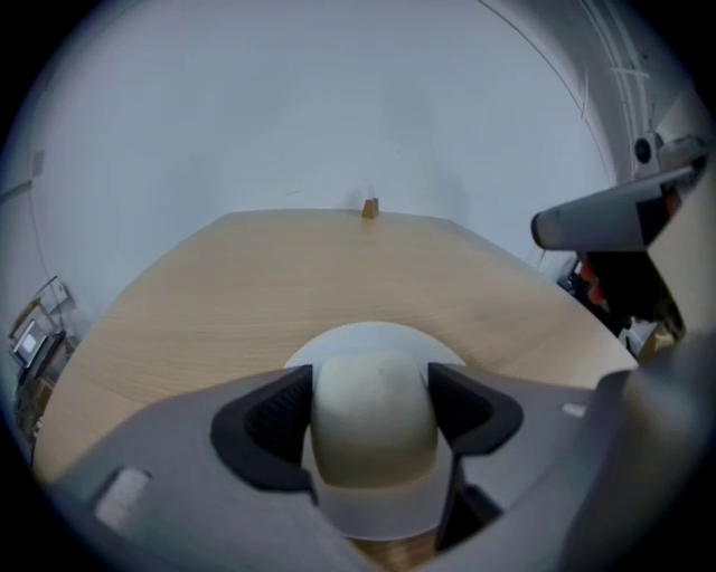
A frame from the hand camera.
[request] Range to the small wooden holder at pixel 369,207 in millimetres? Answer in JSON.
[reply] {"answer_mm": 519}
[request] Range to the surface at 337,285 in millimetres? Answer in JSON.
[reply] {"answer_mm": 225}
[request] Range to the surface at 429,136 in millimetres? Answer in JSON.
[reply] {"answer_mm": 498}
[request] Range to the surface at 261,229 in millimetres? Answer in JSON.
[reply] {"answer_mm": 376}
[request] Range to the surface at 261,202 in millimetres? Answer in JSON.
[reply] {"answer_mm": 527}
